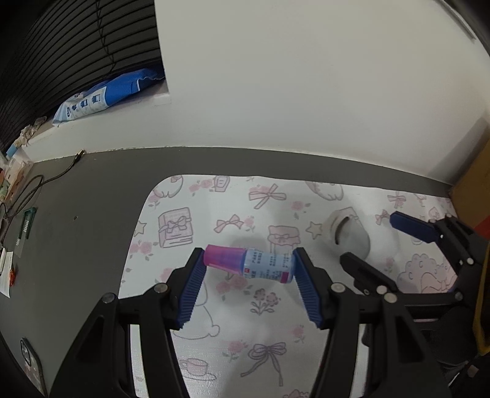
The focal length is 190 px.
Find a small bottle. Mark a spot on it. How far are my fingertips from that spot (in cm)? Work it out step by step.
Where the fingertips would meet: pixel (249, 251), depth ≈ 13.1 cm
Small bottle: pixel (249, 263), depth ≈ 10.4 cm
Forward = object depth - fingertip depth = 10.4 - 13.1 = -2.7 cm
Right of the fingertips ≈ 0.0 cm
Down from the fingertips ≈ 0.0 cm
Total distance = √(forward² + right² + down²) = √((-2.7)² + 0.0² + 0.0²) = 2.7 cm
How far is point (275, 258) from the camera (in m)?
0.10
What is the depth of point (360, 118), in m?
0.19
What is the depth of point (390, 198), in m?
0.21
